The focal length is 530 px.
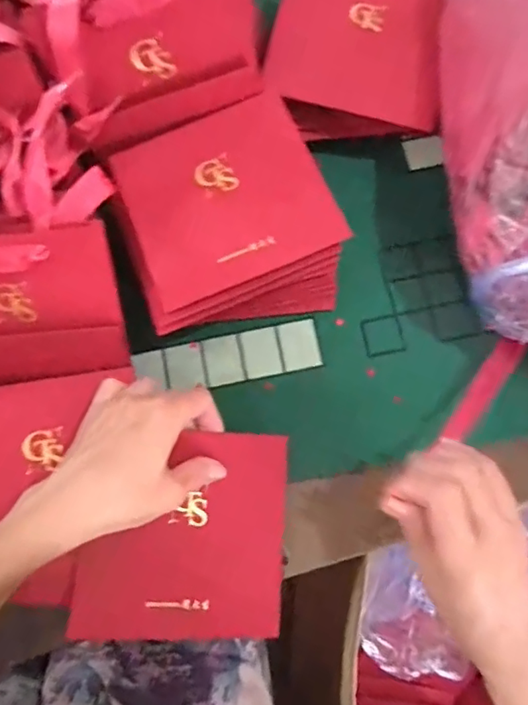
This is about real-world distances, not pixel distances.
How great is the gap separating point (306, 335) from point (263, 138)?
0.503ft

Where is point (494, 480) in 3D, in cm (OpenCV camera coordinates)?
(13.3, 7.4, 30.7)

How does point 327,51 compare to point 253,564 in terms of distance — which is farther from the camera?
point 327,51

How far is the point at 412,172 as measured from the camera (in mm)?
454

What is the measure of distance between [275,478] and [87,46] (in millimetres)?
324

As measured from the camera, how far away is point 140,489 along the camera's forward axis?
307 mm

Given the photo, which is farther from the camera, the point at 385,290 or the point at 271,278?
the point at 385,290

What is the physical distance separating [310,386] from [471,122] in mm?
219

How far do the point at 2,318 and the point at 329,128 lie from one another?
0.289 metres

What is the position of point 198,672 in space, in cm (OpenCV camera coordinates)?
(-5.0, 24.5, 40.8)

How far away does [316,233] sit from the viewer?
1.239 ft

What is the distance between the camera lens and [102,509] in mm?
291

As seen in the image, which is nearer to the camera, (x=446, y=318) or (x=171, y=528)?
(x=171, y=528)

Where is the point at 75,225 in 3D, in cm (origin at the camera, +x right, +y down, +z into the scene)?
(-12.3, -8.3, 35.0)

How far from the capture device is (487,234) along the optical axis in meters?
0.355

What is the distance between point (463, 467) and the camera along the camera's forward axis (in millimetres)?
303

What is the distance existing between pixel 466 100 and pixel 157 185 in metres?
0.229

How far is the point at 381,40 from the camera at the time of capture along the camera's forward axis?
1.430ft

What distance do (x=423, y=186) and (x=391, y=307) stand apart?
110 mm

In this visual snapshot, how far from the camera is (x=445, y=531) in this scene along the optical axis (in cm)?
29.6

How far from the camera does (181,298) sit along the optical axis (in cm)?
37.1
